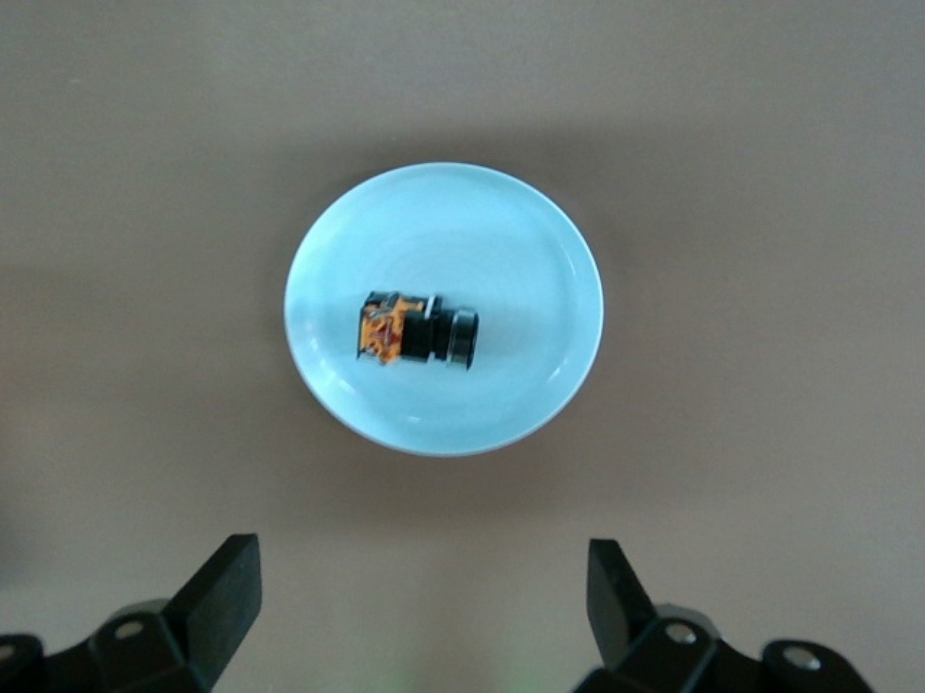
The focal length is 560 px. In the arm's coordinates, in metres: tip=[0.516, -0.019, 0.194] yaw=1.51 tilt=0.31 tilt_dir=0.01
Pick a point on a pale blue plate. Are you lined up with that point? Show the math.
Pale blue plate: pixel (460, 231)
Where the gripper would land: (435, 330)
Gap right in the picture: about 0.015 m
Gap up in the picture: about 0.051 m
Picture right, in the arm's axes = (cos(yaw), sin(yaw)) = (cos(1.51), sin(1.51)) = (0.061, 0.998)
Picture up, in the arm's axes = (-sin(yaw), cos(yaw)) = (-0.998, 0.061)
Move = gap right * picture right + gap up * picture up = 0.015 * (0.061, 0.998) + 0.051 * (-0.998, 0.061) = (-0.050, 0.018) m
Target = tip + move = (0.516, -0.019) + (-0.050, 0.018) = (0.466, -0.001) m
Distance to move = sqrt((-0.050)^2 + 0.018^2) = 0.053 m
Lined up (within 0.02 m)? 0.053 >= 0.02, so no
